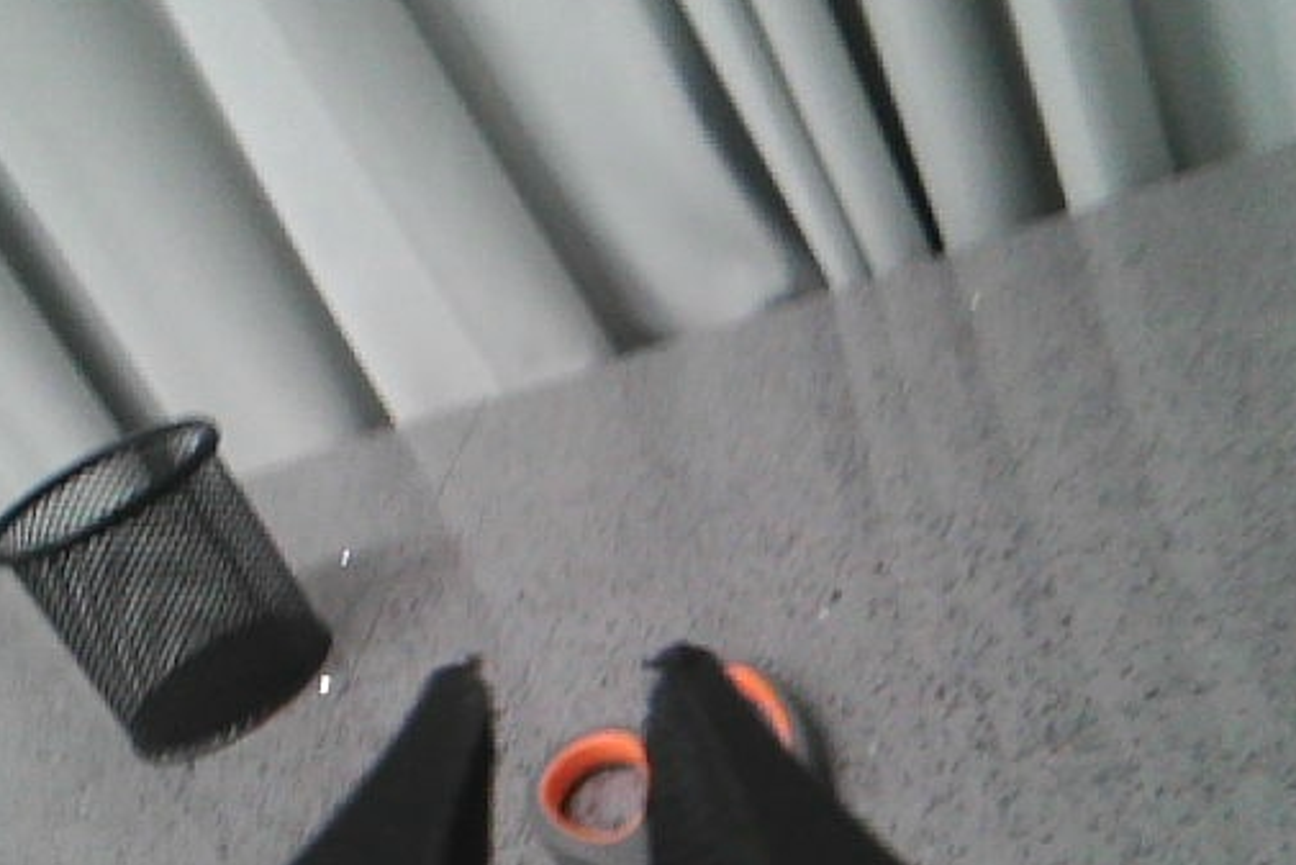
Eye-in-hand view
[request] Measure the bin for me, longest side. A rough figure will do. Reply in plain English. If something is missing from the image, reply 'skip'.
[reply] The true length of the bin, not its pixel size, is 5 inches.
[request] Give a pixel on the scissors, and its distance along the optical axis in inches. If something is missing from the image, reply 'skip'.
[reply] [594, 858], 12 inches
